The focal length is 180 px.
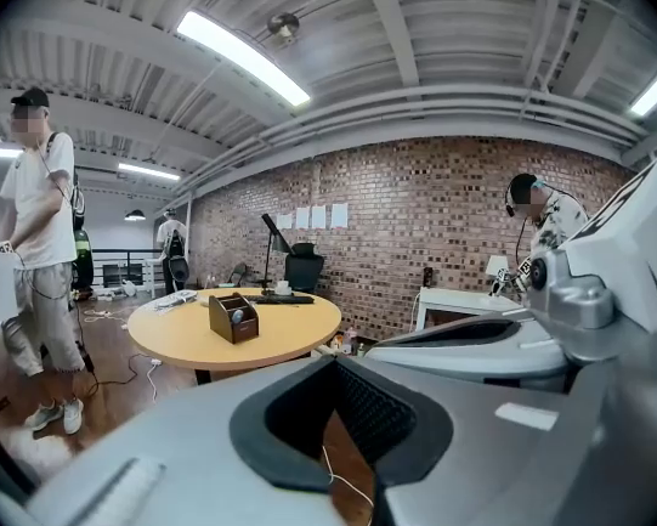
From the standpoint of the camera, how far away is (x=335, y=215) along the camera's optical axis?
2243 millimetres

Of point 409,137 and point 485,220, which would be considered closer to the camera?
point 485,220

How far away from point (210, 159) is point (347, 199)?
2729 millimetres

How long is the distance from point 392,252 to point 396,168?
3.164 feet

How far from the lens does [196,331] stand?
0.538 m

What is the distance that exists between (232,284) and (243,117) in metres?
2.660

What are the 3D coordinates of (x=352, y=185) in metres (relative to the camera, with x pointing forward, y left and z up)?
(2.135, -0.293, 0.951)

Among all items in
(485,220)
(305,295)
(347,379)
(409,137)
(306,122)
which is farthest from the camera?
(306,122)

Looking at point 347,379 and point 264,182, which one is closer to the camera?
point 347,379

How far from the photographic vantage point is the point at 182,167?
11.496ft

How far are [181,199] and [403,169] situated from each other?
5596mm

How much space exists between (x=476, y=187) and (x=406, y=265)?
1.112 metres

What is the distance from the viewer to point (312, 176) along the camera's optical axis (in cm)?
242.3

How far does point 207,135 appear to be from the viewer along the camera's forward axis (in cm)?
254.2

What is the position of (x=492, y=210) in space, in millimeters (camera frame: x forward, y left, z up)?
(1426, -1626, 534)

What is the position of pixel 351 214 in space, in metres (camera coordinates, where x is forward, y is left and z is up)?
(2.147, -0.274, 0.584)

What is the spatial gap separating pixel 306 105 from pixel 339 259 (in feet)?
7.050

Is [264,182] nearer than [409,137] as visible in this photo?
No

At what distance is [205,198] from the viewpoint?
12.987 ft

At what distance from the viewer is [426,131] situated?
5.595 feet

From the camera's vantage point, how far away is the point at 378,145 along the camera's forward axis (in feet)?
6.491

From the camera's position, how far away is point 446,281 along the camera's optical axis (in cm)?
165.4

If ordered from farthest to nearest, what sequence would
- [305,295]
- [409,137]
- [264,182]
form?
1. [264,182]
2. [409,137]
3. [305,295]
